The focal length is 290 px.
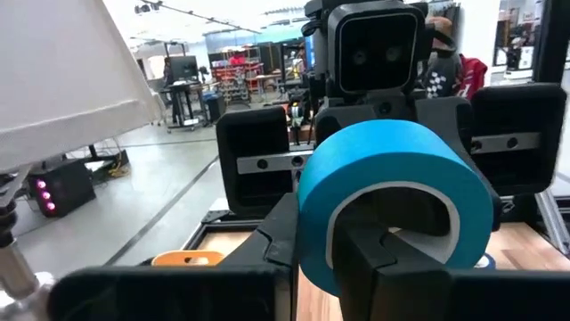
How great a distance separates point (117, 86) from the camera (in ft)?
0.535

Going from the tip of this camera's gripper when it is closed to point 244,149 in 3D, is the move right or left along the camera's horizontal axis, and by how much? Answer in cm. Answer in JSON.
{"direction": "left", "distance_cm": 3.4}

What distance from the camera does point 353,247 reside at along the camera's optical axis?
71mm

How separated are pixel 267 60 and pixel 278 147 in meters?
5.106

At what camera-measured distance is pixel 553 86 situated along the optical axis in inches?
6.02

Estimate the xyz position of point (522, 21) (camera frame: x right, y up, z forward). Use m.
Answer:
(3.479, 2.094, 4.224)

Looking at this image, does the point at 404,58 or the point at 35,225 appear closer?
the point at 404,58

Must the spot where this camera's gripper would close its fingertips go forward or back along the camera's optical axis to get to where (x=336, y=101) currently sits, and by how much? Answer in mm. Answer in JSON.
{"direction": "forward", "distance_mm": 70}

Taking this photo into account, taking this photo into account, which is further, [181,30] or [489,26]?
[181,30]

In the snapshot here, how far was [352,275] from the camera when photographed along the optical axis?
72mm

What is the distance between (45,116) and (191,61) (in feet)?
18.120

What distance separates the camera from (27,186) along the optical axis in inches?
119.13

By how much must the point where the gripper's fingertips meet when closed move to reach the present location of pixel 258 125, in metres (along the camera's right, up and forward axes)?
(-0.026, 0.040, 0.049)

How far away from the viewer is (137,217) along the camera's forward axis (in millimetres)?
2860

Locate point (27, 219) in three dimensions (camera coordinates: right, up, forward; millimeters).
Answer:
(-2740, -592, 3008)

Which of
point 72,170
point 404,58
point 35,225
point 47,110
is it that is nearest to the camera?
point 47,110

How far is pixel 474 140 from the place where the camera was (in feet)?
0.515

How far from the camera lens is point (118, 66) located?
0.165m

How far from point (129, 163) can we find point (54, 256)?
243.6cm

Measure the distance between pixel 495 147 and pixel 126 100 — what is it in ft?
0.693

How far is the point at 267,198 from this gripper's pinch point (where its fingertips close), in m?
0.065

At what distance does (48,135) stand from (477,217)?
0.590 ft

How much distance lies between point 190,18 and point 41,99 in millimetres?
5646

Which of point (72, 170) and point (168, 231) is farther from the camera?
point (72, 170)

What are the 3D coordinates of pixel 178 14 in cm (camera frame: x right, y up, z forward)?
(-187.4, 256.6, 493.9)

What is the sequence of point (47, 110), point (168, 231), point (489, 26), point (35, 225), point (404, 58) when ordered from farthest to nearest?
1. point (489, 26)
2. point (35, 225)
3. point (168, 231)
4. point (404, 58)
5. point (47, 110)

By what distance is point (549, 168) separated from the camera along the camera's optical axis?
0.165 metres
